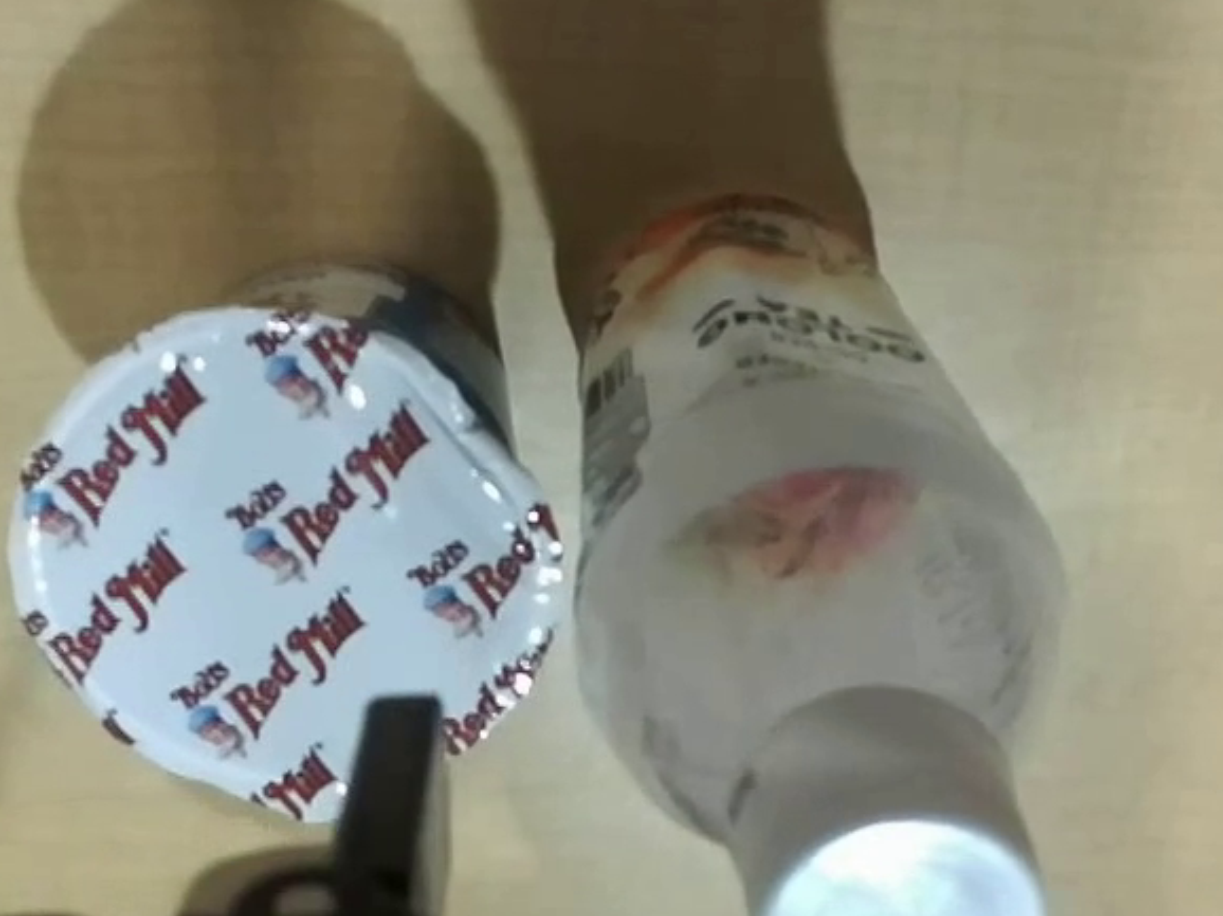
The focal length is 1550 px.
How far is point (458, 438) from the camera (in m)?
0.264
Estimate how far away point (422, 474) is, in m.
0.267
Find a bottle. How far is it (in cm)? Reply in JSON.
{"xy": [822, 563], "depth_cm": 18.3}
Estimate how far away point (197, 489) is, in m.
0.269
